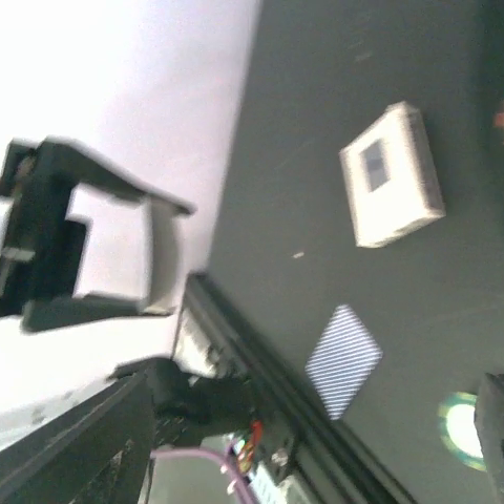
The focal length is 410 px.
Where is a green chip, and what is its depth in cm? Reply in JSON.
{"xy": [458, 408], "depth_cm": 23.3}
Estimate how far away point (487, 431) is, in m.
0.088
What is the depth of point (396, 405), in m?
0.307
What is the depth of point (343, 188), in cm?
38.1
